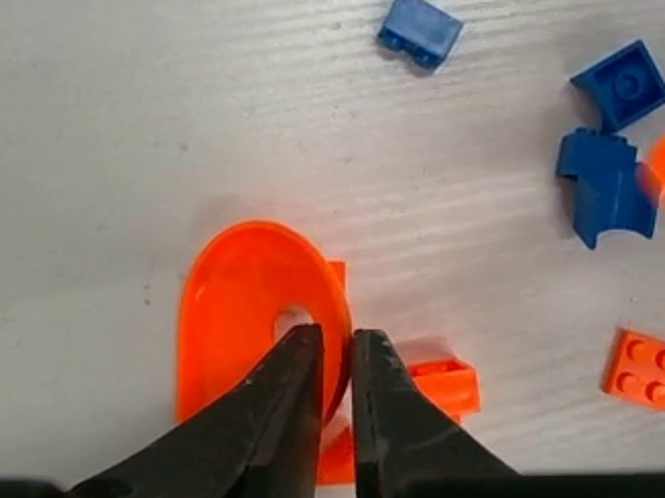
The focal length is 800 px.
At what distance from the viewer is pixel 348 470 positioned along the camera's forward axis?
17.0cm

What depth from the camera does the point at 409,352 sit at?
0.182 metres

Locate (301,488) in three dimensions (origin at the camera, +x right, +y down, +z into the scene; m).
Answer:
(-0.005, 0.037, 0.124)

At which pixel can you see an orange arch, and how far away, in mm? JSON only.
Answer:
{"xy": [234, 312], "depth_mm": 173}

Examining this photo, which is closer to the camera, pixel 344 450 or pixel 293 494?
pixel 293 494

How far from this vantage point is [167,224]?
176 mm

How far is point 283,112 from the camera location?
178mm

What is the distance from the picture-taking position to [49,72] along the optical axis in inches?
6.82

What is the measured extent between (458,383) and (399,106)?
6.3cm

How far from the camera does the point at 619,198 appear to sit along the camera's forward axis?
0.177 metres

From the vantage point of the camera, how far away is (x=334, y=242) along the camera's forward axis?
18.0 cm

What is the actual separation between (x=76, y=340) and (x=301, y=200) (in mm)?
57

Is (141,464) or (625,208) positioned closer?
(141,464)

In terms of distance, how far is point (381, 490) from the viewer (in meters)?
0.074

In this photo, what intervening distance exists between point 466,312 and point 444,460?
3.99 inches

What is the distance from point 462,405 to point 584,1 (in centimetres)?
9.9

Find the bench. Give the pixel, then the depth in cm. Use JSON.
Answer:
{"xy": [31, 66], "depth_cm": 17.3}

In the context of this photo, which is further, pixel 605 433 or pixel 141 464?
pixel 605 433

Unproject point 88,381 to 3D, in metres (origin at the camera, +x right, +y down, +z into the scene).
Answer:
(-0.053, 0.029, 0.175)
